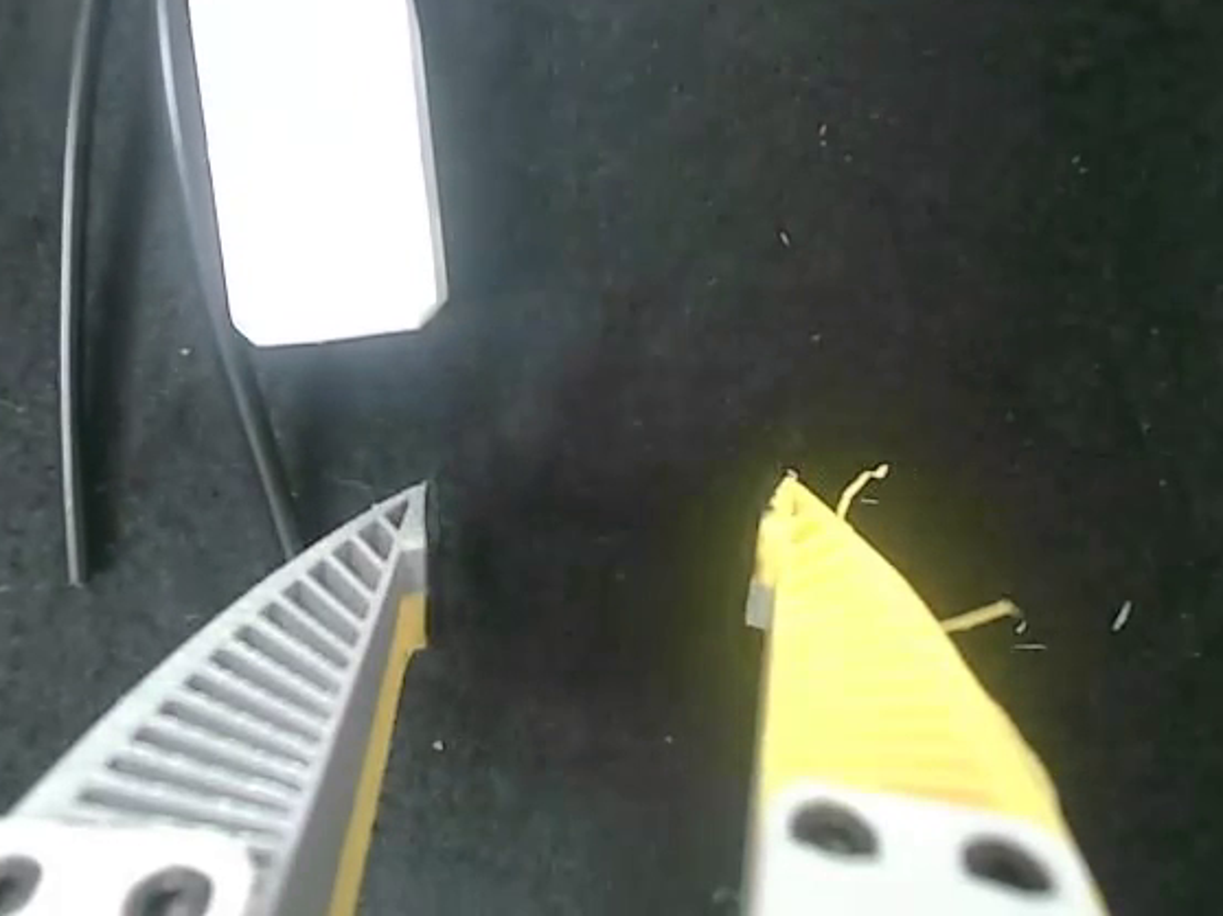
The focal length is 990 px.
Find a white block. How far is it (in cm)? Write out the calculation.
Pixel: (312, 108)
Endpoints: (203, 110), (424, 83)
Size in pixels = sqrt((424 - 203)^2 + (110 - 83)^2) = 223 px
True size: about 2.2 cm
Distance = focal length * true size / size in pixels = 990 * 2.2 / 223 = 9.8 cm
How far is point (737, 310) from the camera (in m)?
0.130
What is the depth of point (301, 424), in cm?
13.2
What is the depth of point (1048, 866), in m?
0.068
